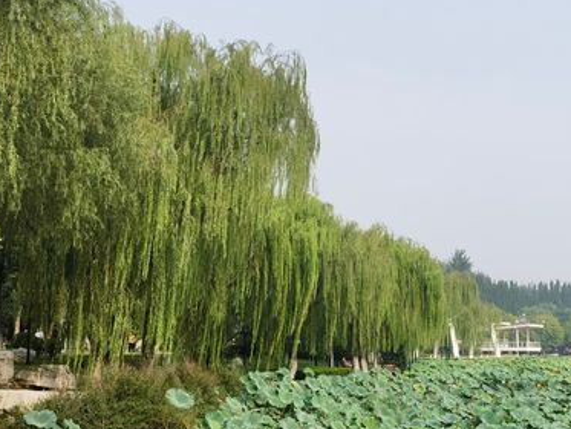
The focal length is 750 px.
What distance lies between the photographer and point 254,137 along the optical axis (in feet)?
47.6

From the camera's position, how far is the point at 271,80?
15.0m

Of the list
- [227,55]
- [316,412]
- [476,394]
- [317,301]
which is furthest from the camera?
[317,301]

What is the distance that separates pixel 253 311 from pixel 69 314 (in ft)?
16.6

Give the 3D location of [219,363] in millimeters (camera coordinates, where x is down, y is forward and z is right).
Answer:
(2815, 14092, -1237)

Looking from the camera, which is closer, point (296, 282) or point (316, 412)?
point (316, 412)

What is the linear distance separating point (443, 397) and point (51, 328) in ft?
23.1

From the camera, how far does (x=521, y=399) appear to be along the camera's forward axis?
846cm

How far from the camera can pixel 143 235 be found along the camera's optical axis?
12.4 m

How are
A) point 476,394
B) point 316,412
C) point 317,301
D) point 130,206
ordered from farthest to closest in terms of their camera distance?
point 317,301 > point 130,206 > point 476,394 > point 316,412

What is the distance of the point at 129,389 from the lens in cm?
856

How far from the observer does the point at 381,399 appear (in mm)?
9251

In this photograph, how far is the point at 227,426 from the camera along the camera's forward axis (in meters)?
6.44

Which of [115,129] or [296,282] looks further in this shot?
[296,282]

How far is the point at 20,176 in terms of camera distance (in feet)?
29.9

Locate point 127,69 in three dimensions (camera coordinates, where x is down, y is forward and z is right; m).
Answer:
(-2.15, 11.56, -2.34)

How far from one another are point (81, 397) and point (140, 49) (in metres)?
7.48

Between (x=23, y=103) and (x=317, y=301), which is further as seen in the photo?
(x=317, y=301)

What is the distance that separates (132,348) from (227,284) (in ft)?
26.7

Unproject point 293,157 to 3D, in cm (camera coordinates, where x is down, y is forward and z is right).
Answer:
(-114, 1521, 16)

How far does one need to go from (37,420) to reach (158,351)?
760cm

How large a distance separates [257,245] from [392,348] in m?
11.3

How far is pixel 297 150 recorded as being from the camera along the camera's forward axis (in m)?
15.3
